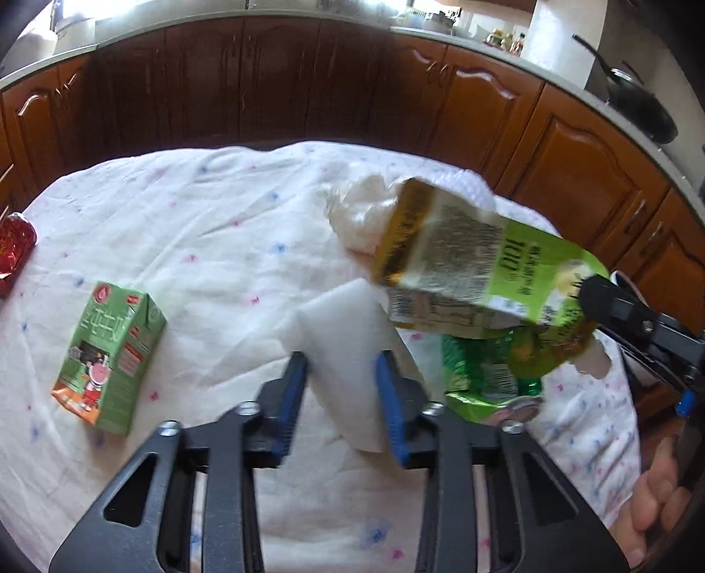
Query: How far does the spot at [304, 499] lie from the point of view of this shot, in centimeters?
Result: 10.5 cm
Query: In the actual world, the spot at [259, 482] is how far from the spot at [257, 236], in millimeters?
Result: 173 mm
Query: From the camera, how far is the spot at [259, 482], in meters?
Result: 0.106 m
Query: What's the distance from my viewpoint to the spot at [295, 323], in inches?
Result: 4.5 in
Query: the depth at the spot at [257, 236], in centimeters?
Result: 20.7 cm
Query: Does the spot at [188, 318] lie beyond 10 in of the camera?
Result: no
